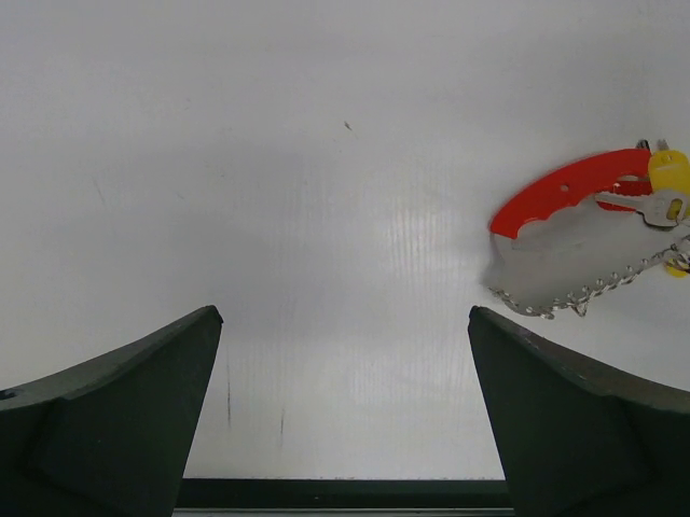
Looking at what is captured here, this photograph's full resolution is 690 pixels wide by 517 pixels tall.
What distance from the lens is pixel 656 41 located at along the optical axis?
0.300 metres

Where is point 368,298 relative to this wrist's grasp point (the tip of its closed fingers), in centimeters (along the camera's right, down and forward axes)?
(1.7, 0.8, 16.3)

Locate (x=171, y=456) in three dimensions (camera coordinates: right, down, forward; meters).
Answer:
(-0.046, 0.050, 0.110)

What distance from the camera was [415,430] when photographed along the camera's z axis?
32.7 centimetres

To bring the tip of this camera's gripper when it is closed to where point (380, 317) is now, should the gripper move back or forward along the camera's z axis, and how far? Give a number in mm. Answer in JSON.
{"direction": "forward", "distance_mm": 166}

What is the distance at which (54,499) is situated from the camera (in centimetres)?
7.0

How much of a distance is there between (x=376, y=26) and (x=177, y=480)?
292 millimetres

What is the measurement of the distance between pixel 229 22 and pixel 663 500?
0.327m

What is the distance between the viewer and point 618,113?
0.304 metres

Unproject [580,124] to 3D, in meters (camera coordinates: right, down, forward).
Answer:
(0.169, -0.102, 0.304)

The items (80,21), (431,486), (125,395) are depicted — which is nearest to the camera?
(125,395)

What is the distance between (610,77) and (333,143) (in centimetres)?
20.6

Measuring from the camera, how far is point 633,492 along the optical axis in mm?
67

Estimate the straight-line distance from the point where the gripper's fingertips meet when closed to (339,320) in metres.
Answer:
0.166

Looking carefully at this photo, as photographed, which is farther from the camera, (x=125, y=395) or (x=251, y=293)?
(x=251, y=293)

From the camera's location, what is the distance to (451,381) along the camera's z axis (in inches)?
12.73

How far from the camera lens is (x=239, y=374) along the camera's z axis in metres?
0.316

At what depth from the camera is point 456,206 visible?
0.308 metres

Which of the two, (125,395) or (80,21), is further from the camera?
(80,21)

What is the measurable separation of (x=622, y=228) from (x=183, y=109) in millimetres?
311

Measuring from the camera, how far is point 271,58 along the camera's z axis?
0.952 feet

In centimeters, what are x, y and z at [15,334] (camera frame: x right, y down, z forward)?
(-24.4, 5.1, 30.7)

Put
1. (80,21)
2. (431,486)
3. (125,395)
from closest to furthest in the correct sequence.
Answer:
(125,395) → (80,21) → (431,486)

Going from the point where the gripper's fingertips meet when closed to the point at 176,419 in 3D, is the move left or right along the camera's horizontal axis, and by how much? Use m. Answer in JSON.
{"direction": "left", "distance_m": 0.044}

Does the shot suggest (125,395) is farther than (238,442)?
No

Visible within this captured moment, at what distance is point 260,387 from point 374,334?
9.5 centimetres

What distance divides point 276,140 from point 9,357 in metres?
0.254
